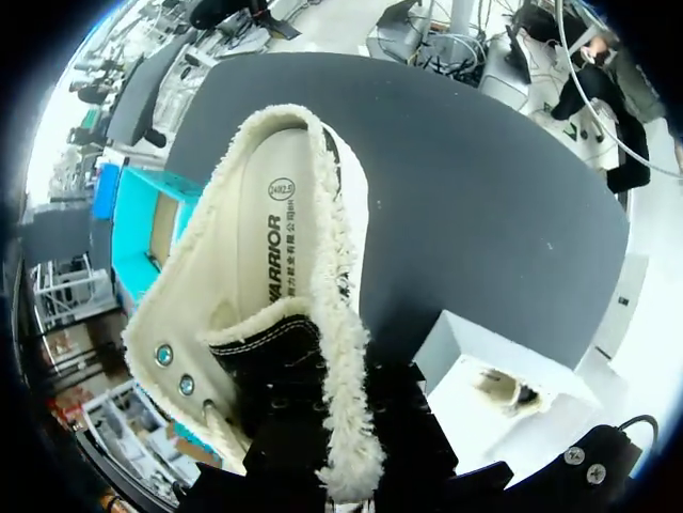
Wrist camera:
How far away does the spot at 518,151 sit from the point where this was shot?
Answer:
Approx. 25.9cm.
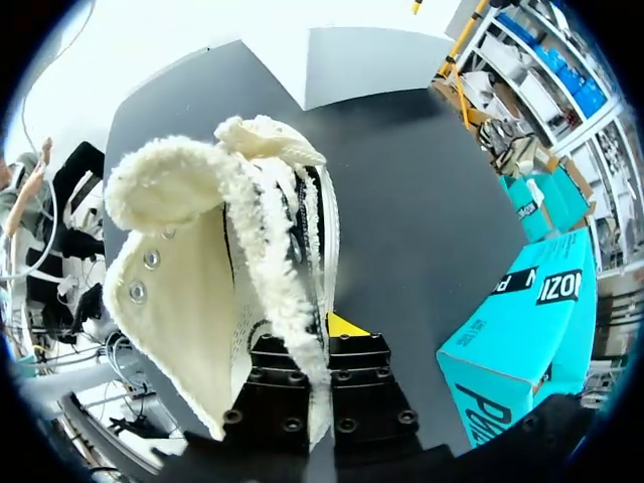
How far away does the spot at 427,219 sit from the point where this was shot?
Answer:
Approx. 25.4cm.
